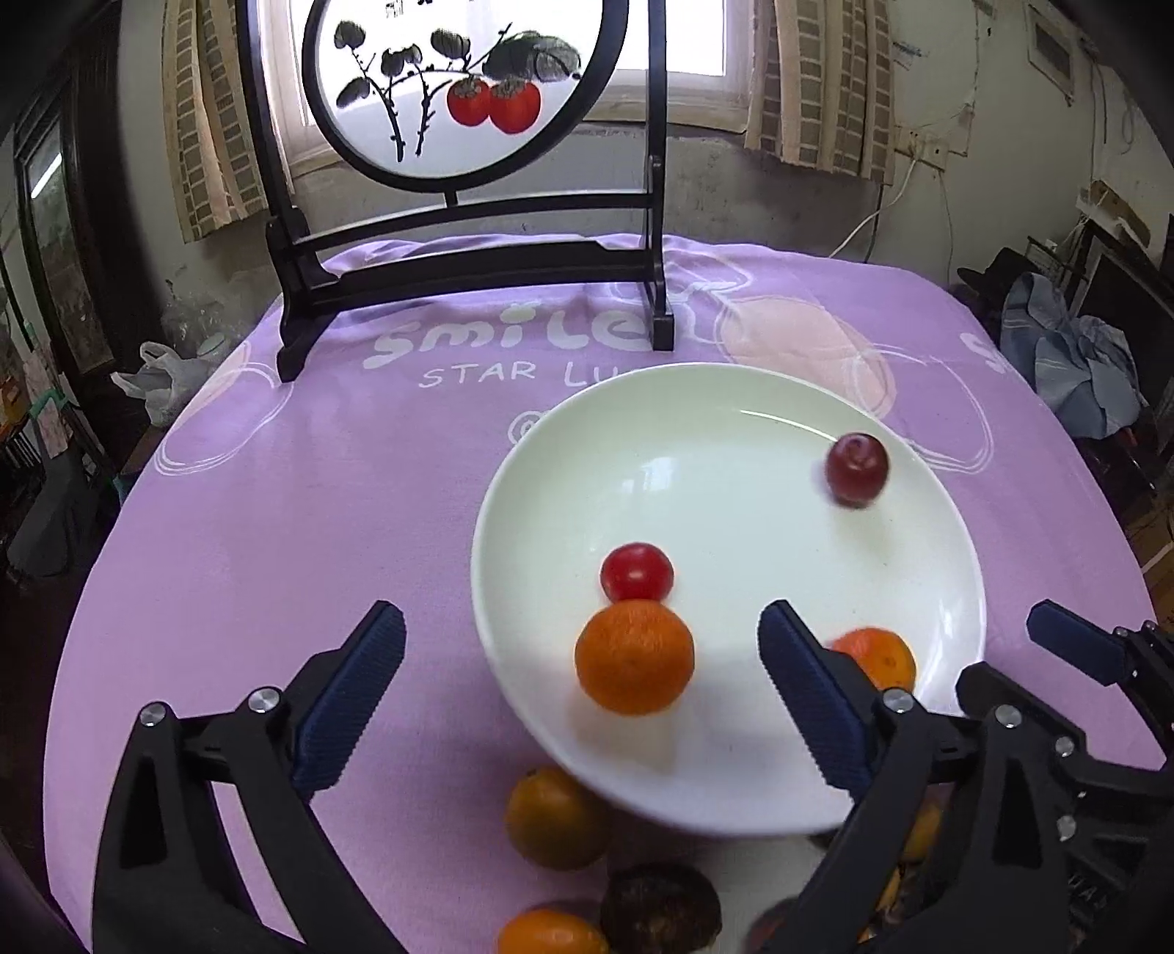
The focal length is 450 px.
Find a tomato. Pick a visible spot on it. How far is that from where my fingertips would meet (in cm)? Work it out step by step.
Where the fingertips would meet: at (579, 600), depth ≈ 13.1 cm
Tomato: at (636, 571), depth ≈ 18.0 cm
Ahead = object depth - fingertip depth = 18.0 - 13.1 = 4.9 cm
Right of the fingertips ≈ 2.3 cm
Down from the fingertips ≈ 0.1 cm
Total distance = √(ahead² + right² + down²) = √(4.9² + 2.3² + 0.1²) = 5.4 cm
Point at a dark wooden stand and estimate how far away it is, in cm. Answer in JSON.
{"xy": [469, 257], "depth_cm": 35.9}
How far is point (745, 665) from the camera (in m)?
0.175
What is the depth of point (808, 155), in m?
0.560
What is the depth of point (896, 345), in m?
0.332
